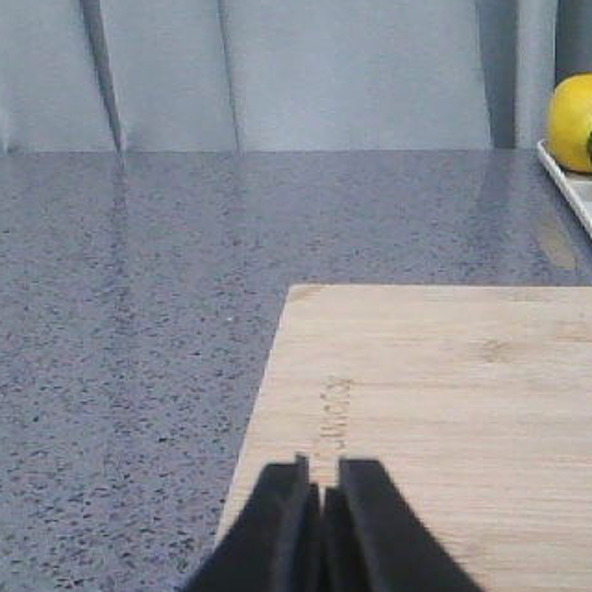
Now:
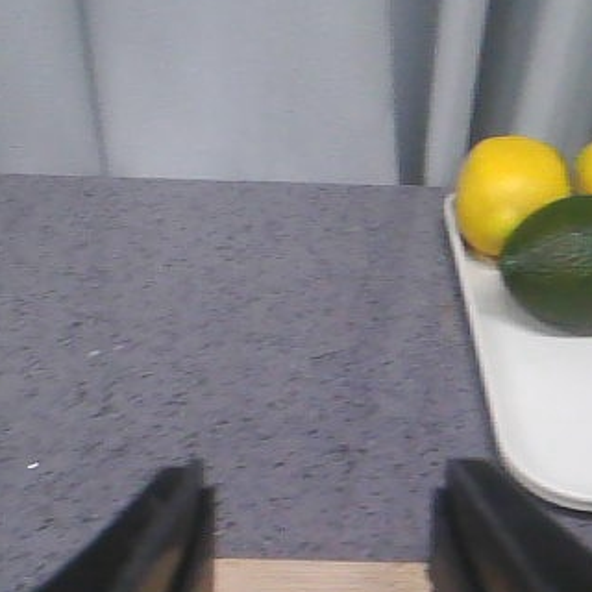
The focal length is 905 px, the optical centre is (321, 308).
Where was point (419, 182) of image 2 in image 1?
[511, 146]
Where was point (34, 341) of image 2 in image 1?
[191, 221]
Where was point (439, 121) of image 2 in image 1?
[527, 87]
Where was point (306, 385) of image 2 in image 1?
[425, 237]
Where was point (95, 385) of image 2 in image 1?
[245, 239]
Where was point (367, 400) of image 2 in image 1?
[480, 242]
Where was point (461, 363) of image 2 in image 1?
[562, 224]
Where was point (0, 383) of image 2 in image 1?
[167, 239]
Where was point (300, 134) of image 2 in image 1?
[405, 105]
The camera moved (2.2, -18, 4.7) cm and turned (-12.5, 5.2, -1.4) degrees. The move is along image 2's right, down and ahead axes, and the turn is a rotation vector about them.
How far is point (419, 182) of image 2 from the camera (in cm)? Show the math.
Same point in image 1: (511, 146)
Lens distortion: small
Without the rotation = (511, 146) rotated by (12.5, -5.2, 1.4) degrees = (442, -61)
Parallax in y = -61 - 182 = -243 px
Pixels from centre = -61 - 308 = -369 px
Depth = (focal length · move down - pixels from centre · move ahead) / parallax = (905 · (-18) - (-369) · 4.7) / (-243) = (-16290 - (-1734.3)) / (-243) = -14555.7 / (-243) = 59.9 cm
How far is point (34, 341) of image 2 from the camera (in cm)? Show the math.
Same point in image 1: (191, 221)
Lens distortion: small
Without the rotation = (191, 221) rotated by (12.5, -5.2, 1.4) degrees = (102, 6)
Parallax in y = 6 - 341 = -335 px
Pixels from centre = 6 - 308 = -302 px
Depth = (focal length · move down - pixels from centre · move ahead) / parallax = (905 · (-18) - (-302) · 4.7) / (-335) = (-16290 - (-1419.4)) / (-335) = -14870.6 / (-335) = 44.4 cm
